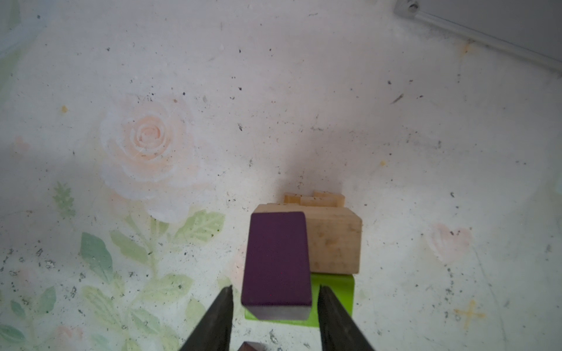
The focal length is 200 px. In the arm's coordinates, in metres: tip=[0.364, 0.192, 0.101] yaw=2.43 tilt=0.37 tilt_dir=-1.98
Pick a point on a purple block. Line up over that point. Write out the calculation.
Purple block: pixel (277, 260)
Spot straight below the gripper: (273, 298)
Error right in the picture ≈ 0.003 m
Error up in the picture ≈ 0.018 m
Picture right, in the arm's axes = (cos(yaw), sin(yaw)) = (cos(2.43), sin(2.43)) = (-0.757, 0.653)
Picture up, in the arm's axes = (-sin(yaw), cos(yaw)) = (-0.653, -0.757)
Move = error right × picture right + error up × picture up = 0.003 × (-0.757, 0.653) + 0.018 × (-0.653, -0.757) = (-0.014, -0.012) m
New position = tip + move = (0.364, 0.192) + (-0.014, -0.012) = (0.350, 0.180) m
Distance to move = √((-0.014)² + (-0.012)²) = 0.018 m
Already lined up (within 0.02 m)? 0.018 < 0.02, so yes
